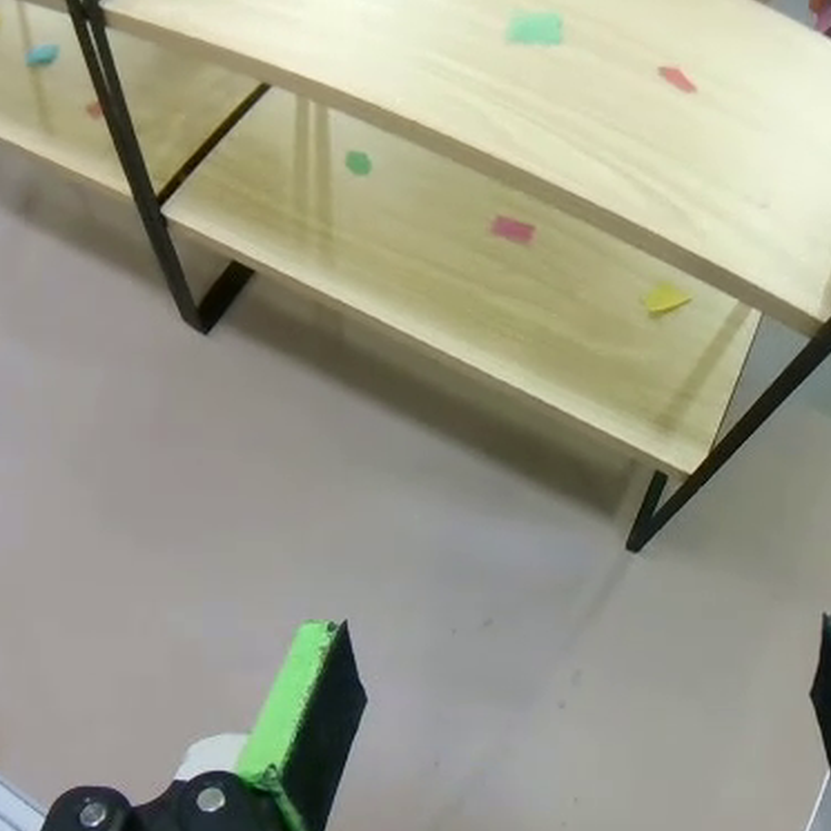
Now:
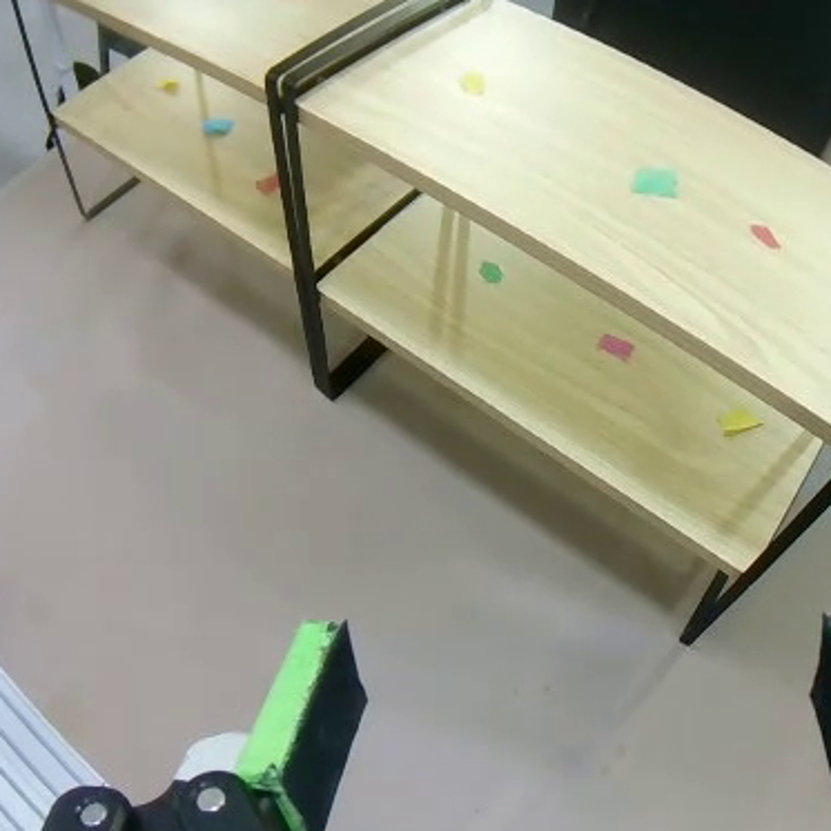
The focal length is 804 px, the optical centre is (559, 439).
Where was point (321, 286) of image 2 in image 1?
[167, 209]
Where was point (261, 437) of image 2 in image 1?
[135, 390]
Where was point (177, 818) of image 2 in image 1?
on the gripper
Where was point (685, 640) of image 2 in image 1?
[631, 547]
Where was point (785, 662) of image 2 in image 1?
[743, 560]
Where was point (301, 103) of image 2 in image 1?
[106, 4]
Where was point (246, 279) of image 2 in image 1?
[99, 218]
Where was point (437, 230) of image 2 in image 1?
[292, 125]
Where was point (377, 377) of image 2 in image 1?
[249, 302]
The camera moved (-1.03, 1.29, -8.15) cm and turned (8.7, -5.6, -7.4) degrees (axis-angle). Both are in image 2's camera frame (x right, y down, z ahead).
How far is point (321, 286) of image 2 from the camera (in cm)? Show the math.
Match in image 1: (167, 209)
Lens distortion: too large to triangulate
Estimated depth ≈ 61.4 cm
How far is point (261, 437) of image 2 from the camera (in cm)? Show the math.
Match in image 1: (135, 390)
Lens distortion: too large to triangulate
Estimated depth ≈ 71.3 cm
